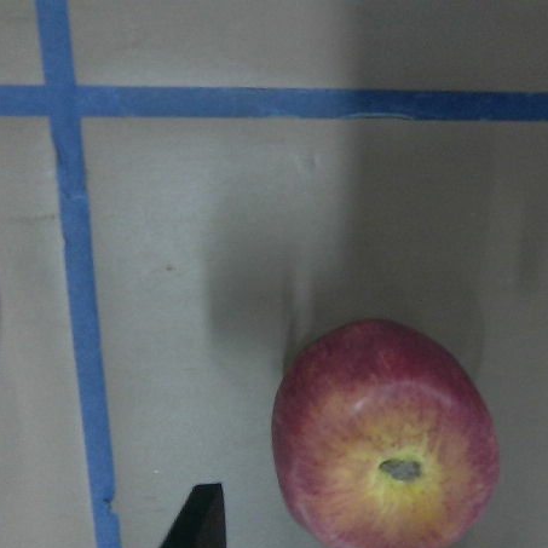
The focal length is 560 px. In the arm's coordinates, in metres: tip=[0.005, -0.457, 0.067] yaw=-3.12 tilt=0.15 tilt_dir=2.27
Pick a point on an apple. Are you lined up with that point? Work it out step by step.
Apple: pixel (384, 442)
Spot straight below the gripper: (387, 481)
Offset right in the picture ≈ -0.001 m
Offset up in the picture ≈ 0.013 m
Picture right, in the arm's axes = (cos(yaw), sin(yaw)) = (cos(-3.12), sin(-3.12)) = (-1.000, -0.022)
Picture up, in the arm's axes = (-sin(yaw), cos(yaw)) = (0.022, -1.000)
Move = offset right · picture right + offset up · picture up = -0.001 · (-1.000, -0.022) + 0.013 · (0.022, -1.000) = (0.001, -0.013) m
Target = tip + move = (0.005, -0.457) + (0.001, -0.013) = (0.006, -0.470) m
Distance to move = √(0.001² + (-0.013)²) = 0.013 m
Lined up (within 0.02 m)? 0.013 < 0.02, so yes
